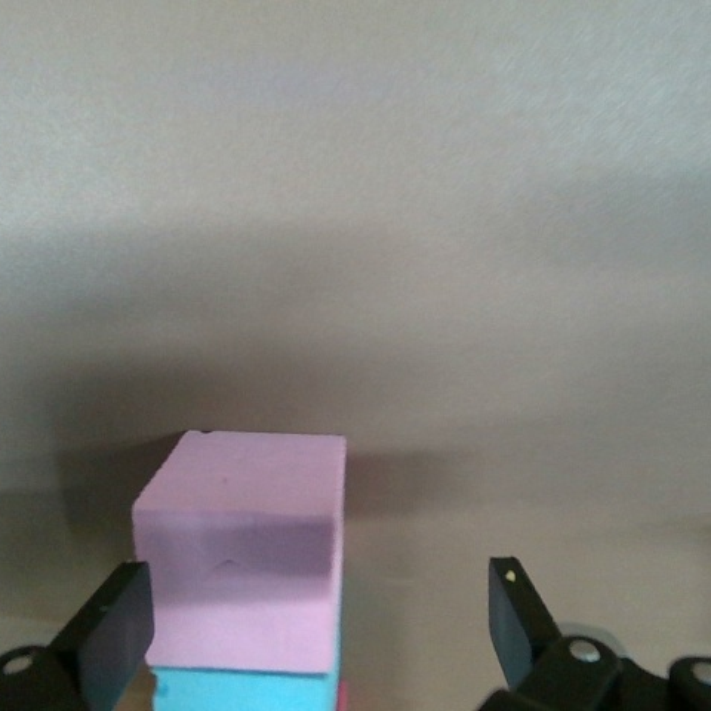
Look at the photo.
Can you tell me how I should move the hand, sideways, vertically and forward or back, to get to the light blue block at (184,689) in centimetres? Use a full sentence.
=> In the tool frame, the light blue block at (184,689) is offset from the fingertips by 5 cm to the left, 5 cm down and 2 cm forward.
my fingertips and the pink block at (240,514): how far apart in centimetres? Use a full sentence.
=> The pink block at (240,514) lies roughly 3 cm from the fingertips.
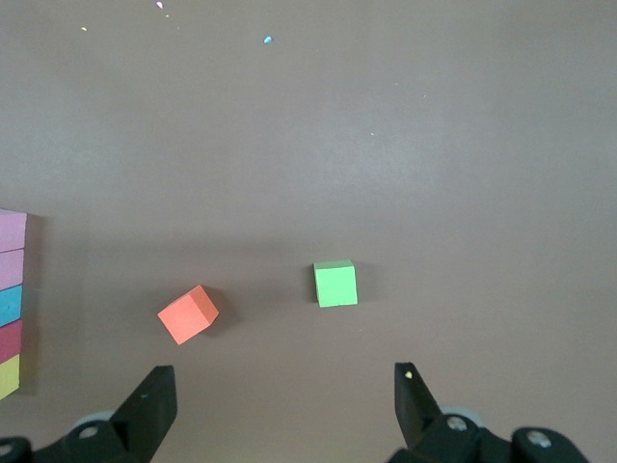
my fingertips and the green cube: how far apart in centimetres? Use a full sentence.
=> The green cube lies roughly 40 cm from the fingertips.
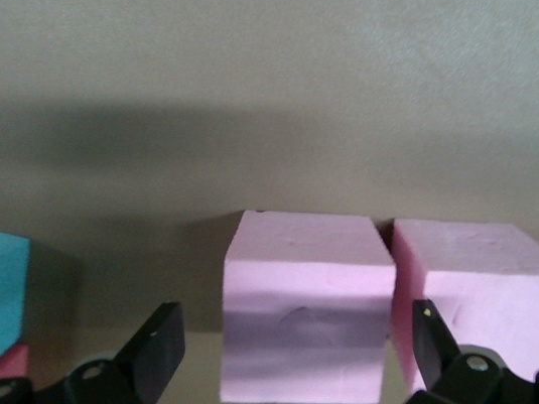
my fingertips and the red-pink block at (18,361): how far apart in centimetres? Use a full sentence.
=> The red-pink block at (18,361) lies roughly 16 cm from the fingertips.
